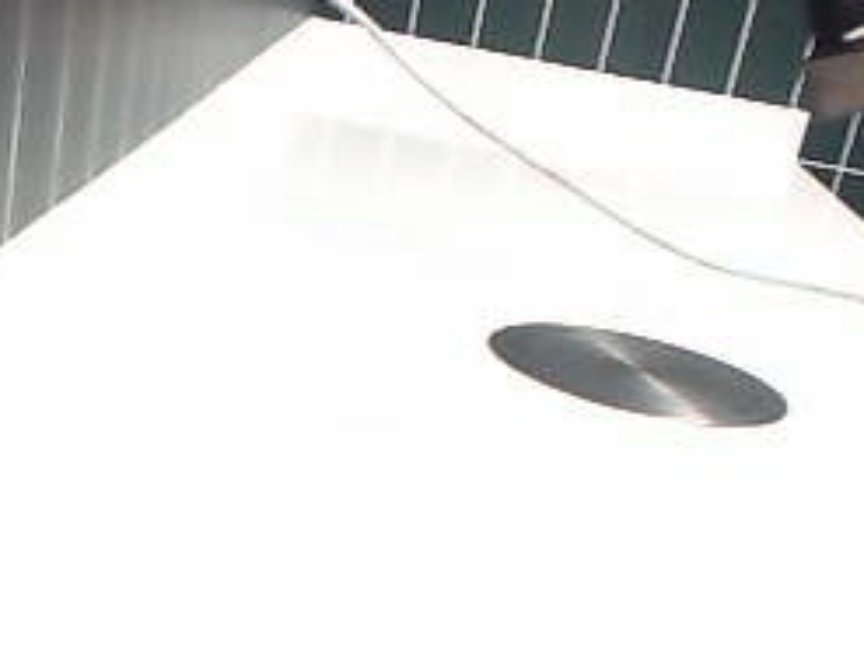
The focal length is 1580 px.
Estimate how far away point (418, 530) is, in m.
0.616
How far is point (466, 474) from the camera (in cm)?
68.8
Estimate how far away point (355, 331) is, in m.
0.875
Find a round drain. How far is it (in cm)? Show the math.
Pixel: (620, 373)
Edge pixels: (490, 344), (785, 403)
Apparent size = √((785 − 490)² + (403 − 344)²) = 301 px
Actual size ≈ 16.7 cm
Distance from the camera = focal length × actual size ÷ apparent size = 1580 × 16.7 ÷ 301 = 87.7 cm
